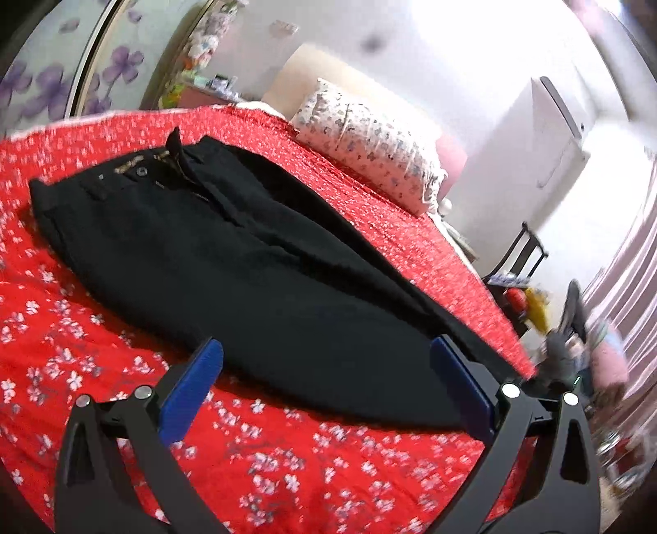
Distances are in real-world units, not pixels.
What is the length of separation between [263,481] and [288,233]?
0.270 meters

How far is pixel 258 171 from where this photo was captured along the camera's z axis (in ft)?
1.332

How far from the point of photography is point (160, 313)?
0.133 m

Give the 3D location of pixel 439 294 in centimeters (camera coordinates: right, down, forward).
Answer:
(25.4, 5.9, 53.7)

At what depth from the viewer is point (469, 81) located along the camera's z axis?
1.332 m

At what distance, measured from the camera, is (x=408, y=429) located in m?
0.191

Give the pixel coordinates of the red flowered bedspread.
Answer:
[62, 329]

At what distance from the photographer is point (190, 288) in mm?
167

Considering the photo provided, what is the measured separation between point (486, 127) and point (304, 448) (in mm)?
2294

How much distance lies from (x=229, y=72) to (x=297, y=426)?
201.3 cm

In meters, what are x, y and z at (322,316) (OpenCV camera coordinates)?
(-0.005, 0.047, 0.245)

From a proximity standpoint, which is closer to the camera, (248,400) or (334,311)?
(248,400)

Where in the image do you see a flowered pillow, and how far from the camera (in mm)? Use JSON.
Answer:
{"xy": [370, 152], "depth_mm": 979}

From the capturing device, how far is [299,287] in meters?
0.263

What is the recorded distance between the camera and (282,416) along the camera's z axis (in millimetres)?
145

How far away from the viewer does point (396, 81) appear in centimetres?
138.7

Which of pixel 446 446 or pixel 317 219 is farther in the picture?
pixel 317 219

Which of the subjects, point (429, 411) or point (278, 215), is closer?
point (429, 411)

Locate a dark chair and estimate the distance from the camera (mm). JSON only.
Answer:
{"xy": [524, 253], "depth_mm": 1593}

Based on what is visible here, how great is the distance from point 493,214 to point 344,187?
71.85 inches
